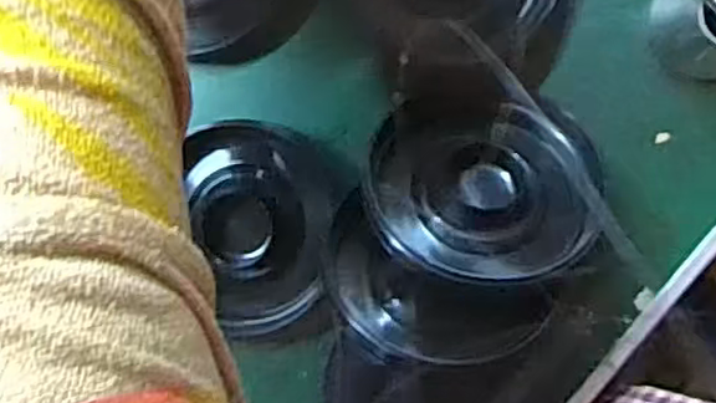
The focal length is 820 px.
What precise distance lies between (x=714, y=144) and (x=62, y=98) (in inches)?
14.75

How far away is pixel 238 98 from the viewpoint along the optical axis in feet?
1.62

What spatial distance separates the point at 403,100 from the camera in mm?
448

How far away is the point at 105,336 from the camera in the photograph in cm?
19.5

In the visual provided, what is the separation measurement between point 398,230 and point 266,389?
0.450 feet

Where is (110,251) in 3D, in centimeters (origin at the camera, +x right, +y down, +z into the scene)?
(-6.2, 1.2, 20.5)

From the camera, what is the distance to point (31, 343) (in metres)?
0.18

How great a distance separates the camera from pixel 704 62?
45.8cm

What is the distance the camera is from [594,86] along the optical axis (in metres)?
0.47

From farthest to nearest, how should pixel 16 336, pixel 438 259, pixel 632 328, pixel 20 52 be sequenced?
1. pixel 632 328
2. pixel 438 259
3. pixel 20 52
4. pixel 16 336

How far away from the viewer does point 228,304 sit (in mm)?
486

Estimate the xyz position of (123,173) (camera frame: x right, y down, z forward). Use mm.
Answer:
(-62, -8, 215)

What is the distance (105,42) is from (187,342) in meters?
0.09

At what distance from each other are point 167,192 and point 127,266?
0.097 feet

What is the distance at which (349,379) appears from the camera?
0.46 meters

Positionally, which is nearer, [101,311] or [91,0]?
[101,311]

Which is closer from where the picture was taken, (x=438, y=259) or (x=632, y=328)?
(x=438, y=259)

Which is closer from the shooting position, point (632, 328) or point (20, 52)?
point (20, 52)

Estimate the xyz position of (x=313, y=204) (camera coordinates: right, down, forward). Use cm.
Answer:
(-2.7, 0.1, 48.7)

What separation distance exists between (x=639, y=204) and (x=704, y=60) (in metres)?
0.09

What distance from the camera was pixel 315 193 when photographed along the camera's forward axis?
0.49 metres

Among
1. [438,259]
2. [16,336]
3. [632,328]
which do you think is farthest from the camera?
[632,328]

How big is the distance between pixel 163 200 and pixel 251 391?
288 millimetres
